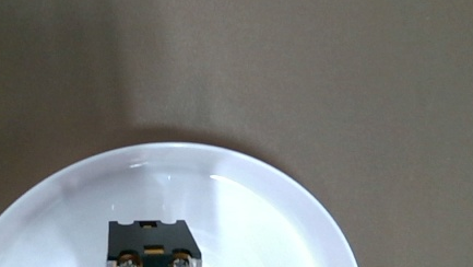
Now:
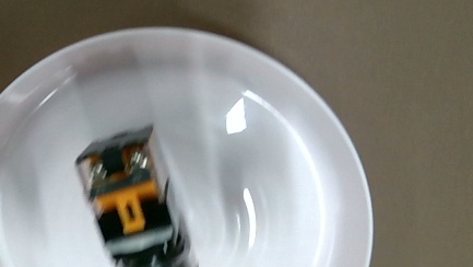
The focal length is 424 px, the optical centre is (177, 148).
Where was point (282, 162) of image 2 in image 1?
[282, 261]
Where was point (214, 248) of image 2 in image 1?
out of view
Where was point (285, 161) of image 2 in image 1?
[285, 260]
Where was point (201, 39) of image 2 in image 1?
[217, 152]
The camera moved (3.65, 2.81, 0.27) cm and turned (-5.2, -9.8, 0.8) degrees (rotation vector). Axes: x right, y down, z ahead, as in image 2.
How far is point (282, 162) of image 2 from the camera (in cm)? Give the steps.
Match in image 1: (282, 261)
Lens distortion: small
Corrected for the turn = (282, 261) rotated by (5.2, 9.8, -0.8) degrees = (362, 224)
Disparity in x = 362 - 282 = 80 px
Pixels from centre = 362 - 177 = 185 px
Depth = (focal length * move right - pixels from centre * move ahead) / disparity = (424 * 3.65 - 185 * 0.27) / 80 = (1547.6 - 49.95) / 80 = 1497.65 / 80 = 18.7 cm
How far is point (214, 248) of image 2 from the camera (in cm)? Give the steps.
Match in image 1: out of view, so can't triangulate
Depth by eye ~ 19.9 cm
